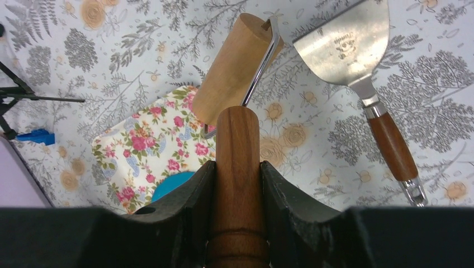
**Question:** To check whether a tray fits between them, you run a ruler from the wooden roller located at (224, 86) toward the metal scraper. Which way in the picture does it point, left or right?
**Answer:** right

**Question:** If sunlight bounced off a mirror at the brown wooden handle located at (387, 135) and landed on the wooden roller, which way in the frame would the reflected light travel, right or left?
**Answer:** left

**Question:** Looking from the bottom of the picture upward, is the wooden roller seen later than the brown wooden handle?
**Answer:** yes

